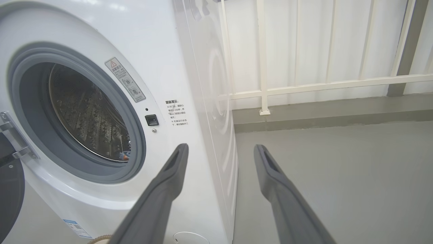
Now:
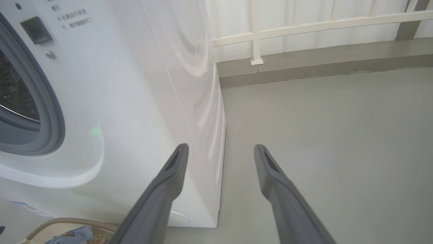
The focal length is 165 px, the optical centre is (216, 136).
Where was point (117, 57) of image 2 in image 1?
[194, 138]
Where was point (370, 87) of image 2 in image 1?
[364, 138]
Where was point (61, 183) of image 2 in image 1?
[119, 206]
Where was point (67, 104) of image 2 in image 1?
[150, 154]
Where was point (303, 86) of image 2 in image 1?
[305, 135]
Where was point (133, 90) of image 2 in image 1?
[197, 153]
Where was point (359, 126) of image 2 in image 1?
[353, 173]
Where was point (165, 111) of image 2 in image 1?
[210, 163]
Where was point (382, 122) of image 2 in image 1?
[373, 170]
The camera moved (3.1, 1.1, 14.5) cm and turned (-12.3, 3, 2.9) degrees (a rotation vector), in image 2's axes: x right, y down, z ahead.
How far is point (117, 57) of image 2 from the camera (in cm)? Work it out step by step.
Same point in image 1: (194, 138)
Lens distortion: small
Without the rotation = (194, 138) rotated by (12.3, -3, -2.9) degrees = (184, 103)
Disparity in x = 184 − 117 = 67 px
Pixels from centre = 184 − 216 = -32 px
Depth = (focal length × move right − pixels from centre × move ahead) / disparity = (165 × 3.1 − (-32) × 14.5) / 67 = (511.5 − (-464)) / 67 = 975.5 / 67 = 14.6 cm
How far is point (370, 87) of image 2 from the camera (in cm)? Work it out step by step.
Same point in image 1: (364, 138)
Lens distortion: too large to triangulate
Depth by eye ≈ 74.8 cm
